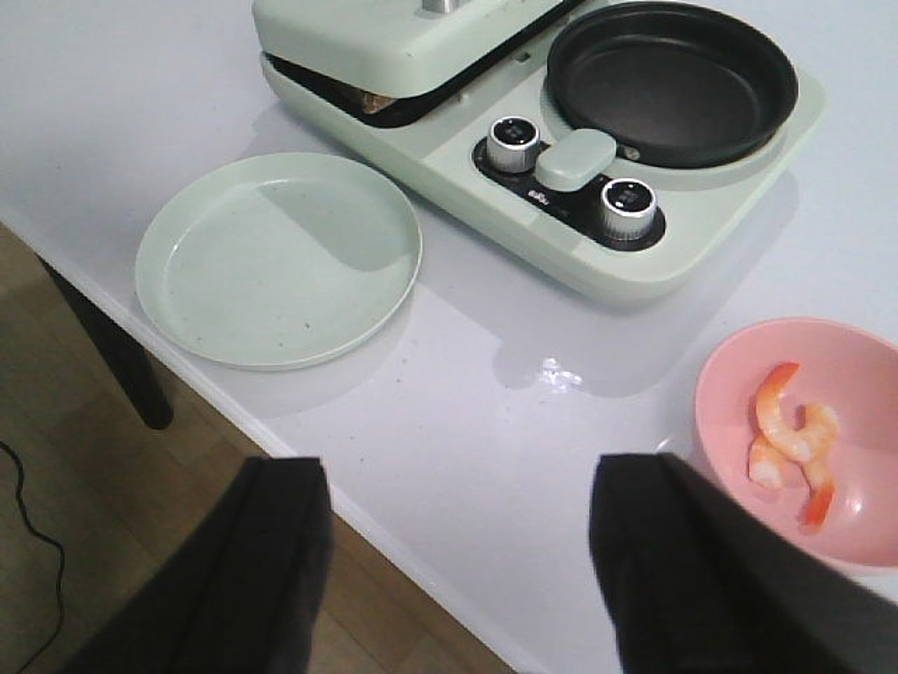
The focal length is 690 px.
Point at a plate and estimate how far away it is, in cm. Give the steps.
Position in the image: (278, 260)
Endpoints: (136, 261), (418, 261)
Size in pixels = 418 - 136 = 282 px
Real size ≈ 18.3 cm
Depth = focal length * real size / size in pixels = 690 * 18.3 / 282 = 44.8 cm
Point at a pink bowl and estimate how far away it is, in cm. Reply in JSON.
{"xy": [849, 365], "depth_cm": 37.6}
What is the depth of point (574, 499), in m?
0.379
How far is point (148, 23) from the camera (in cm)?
64.8
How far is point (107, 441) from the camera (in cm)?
132.0
